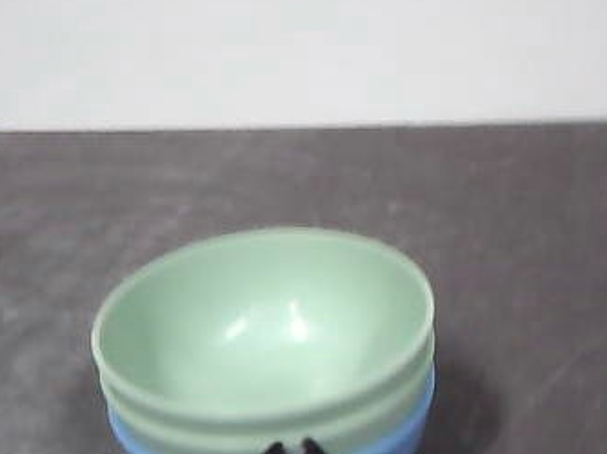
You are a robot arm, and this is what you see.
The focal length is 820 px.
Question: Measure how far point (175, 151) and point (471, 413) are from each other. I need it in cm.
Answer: 46.9 cm

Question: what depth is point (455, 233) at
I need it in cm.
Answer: 56.8 cm

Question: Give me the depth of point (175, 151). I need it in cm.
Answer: 78.1 cm

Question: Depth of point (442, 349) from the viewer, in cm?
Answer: 44.1 cm

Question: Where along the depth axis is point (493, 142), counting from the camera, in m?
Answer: 0.727 m

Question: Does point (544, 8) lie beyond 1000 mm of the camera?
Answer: nope

